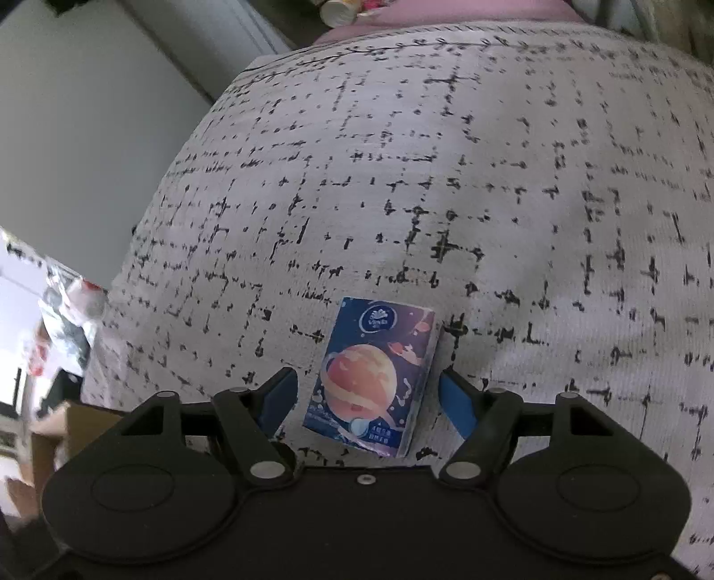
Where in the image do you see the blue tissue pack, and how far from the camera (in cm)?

column 373, row 379, 14.7 cm

